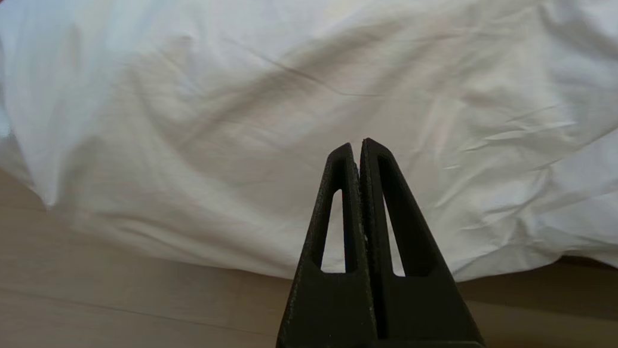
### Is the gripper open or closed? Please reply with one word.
Closed

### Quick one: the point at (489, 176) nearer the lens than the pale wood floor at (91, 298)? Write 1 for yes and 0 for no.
1

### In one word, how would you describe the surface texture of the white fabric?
Wrinkled

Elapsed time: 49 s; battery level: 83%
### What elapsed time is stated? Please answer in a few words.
49 seconds

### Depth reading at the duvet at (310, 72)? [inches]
13 inches

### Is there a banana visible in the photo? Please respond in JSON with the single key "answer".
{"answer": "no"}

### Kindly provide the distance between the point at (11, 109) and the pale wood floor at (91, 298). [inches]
20 inches

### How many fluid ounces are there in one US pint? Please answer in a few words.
16 fluid ounces

